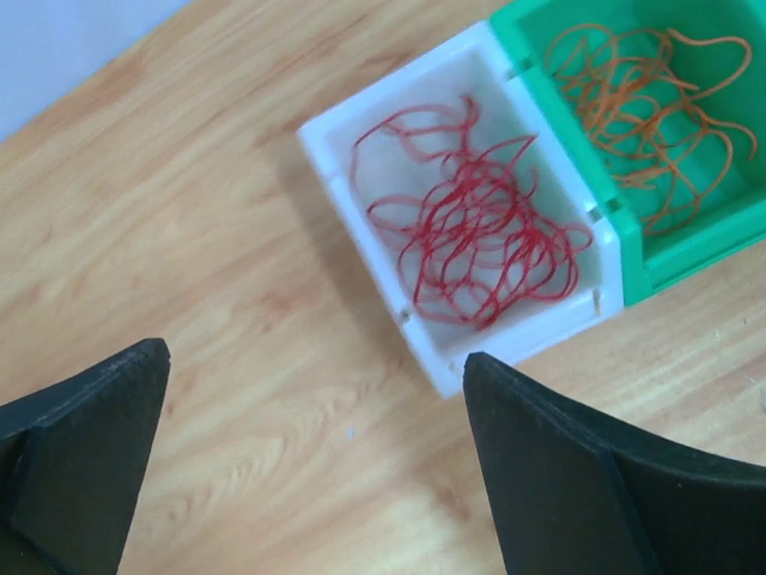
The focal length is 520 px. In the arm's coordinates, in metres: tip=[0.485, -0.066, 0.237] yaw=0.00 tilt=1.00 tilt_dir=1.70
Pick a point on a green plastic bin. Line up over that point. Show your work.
Green plastic bin: pixel (757, 204)
Where the gripper would land: (379, 356)
Error right in the image ≈ 0.213 m
Error up in the image ≈ 0.089 m
Image right, in the arm's axes = (cos(yaw), sin(yaw)) = (cos(0.00), sin(0.00)) = (1.000, 0.000)
Image up, in the arm's axes = (-sin(yaw), cos(yaw)) = (0.000, 1.000)
Move = error right · image right + error up · image up = 0.213 · (1.000, 0.000) + 0.089 · (0.000, 1.000) = (0.213, 0.089) m
New position = tip + move = (0.485, -0.066) + (0.213, 0.089) = (0.698, 0.023) m
Length of the move = √(0.213² + 0.089²) = 0.231 m
Lined up to begin with (within 0.02 m)? 0.231 ≥ 0.02, so no
